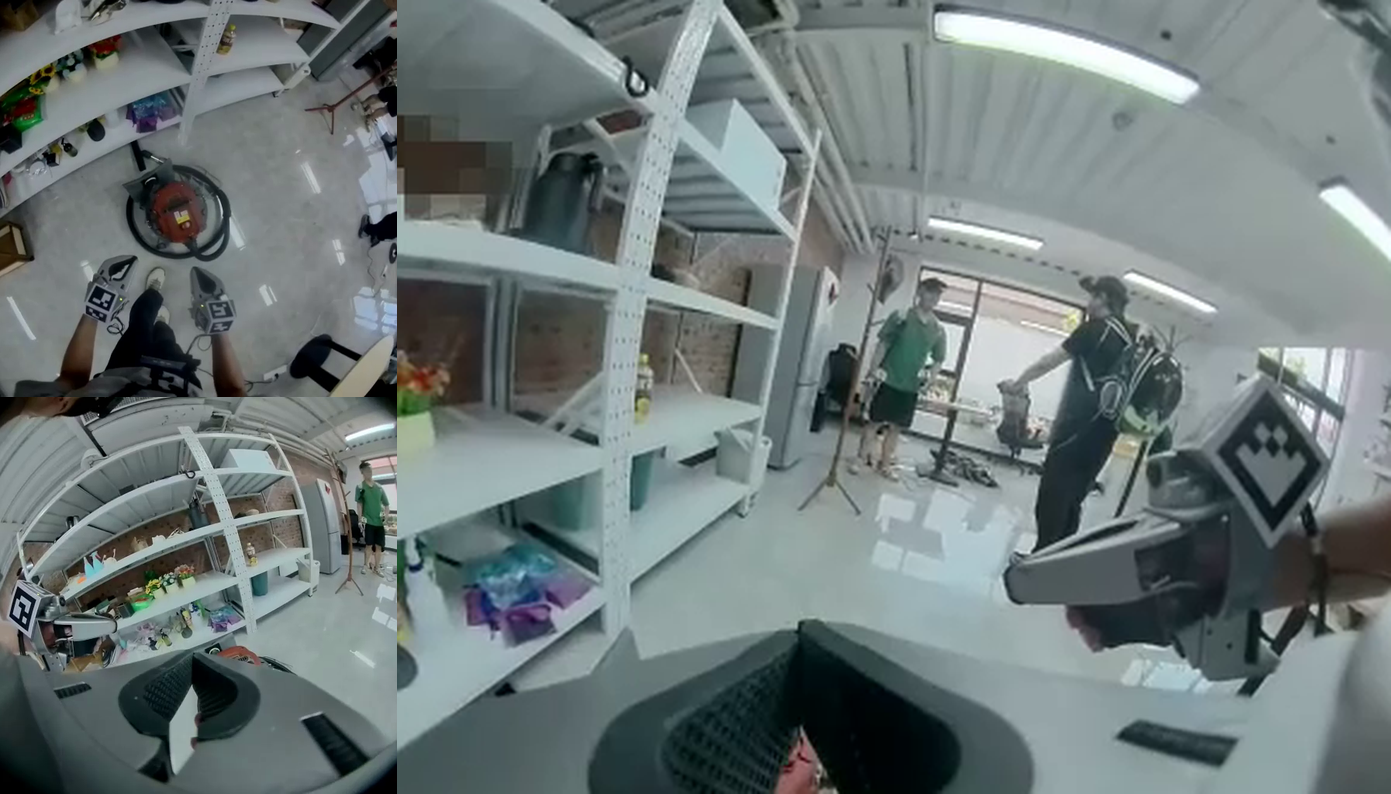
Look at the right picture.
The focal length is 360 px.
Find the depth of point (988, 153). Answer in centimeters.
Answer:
~289.4cm
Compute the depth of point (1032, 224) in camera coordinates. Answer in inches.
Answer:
~163.4in
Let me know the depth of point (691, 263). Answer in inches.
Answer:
~64.9in
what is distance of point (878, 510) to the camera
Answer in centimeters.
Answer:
~238.9cm
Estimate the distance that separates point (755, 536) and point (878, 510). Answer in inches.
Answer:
~39.2in
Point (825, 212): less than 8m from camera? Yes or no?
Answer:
yes
